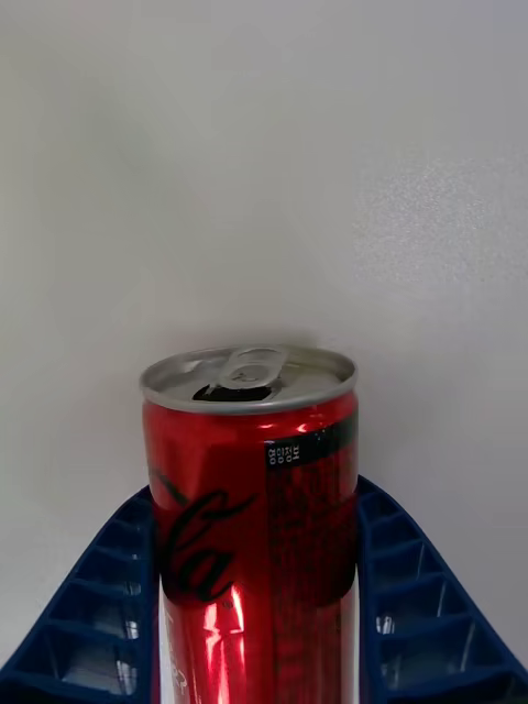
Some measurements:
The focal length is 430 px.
> Length of the straight line joining the point at (35,462) and the red can at (251,518)?
approx. 8.4 cm
> Is the point at (17,389) further away from the camera than the red can at (251,518)? (yes/no)
yes
> How far does the point at (75,394) lie from the point of view of this shot?
approx. 13.7 cm
> At what distance from the camera does the point at (490,473) appear?
approx. 13.3 cm
> What distance separates the point at (35,462) from the camera?
approx. 14.2 cm
